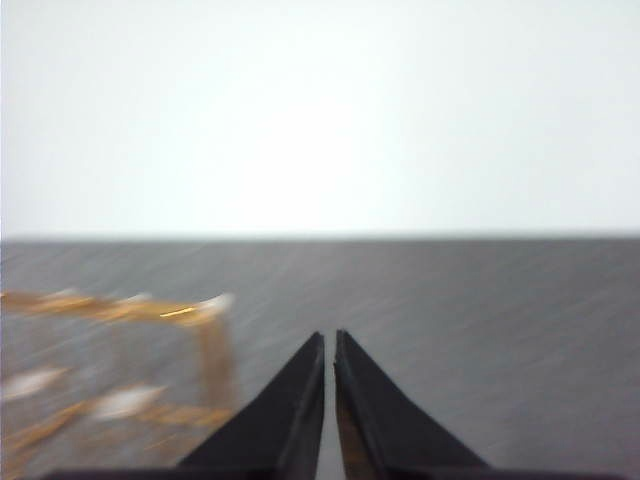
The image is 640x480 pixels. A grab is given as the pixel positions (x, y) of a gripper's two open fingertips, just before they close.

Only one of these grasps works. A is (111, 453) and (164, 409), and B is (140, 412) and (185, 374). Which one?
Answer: A

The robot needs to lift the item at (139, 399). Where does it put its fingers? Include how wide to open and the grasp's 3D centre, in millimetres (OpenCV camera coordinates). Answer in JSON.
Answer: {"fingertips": [[104, 454], [181, 413]], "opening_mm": 50, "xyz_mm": [-121, 128, 298]}

